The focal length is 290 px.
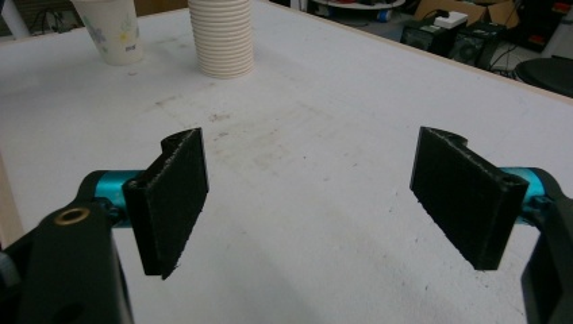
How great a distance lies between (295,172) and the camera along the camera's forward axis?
24.3 cm

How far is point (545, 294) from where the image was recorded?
6.4 centimetres

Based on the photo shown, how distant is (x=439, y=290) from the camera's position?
0.559ft

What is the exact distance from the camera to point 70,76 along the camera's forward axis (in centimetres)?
36.8

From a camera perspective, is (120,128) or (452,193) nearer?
(452,193)

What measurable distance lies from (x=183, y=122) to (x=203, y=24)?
0.404ft

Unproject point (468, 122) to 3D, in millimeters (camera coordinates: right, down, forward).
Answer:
(190, -42, 303)

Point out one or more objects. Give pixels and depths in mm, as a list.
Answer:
- single printed cup (107,31): 362 mm

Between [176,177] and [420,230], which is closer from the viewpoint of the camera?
[176,177]

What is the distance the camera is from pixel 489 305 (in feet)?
0.538

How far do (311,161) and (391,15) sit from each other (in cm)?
322.3

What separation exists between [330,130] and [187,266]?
7.05 inches

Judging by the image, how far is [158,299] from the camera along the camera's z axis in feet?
0.541

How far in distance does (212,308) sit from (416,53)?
443 millimetres

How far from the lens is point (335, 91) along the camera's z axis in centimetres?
34.9

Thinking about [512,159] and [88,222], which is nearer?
[88,222]

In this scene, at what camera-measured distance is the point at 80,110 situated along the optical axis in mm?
310

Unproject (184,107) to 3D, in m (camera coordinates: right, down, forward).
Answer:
(-0.109, -0.060, 0.316)
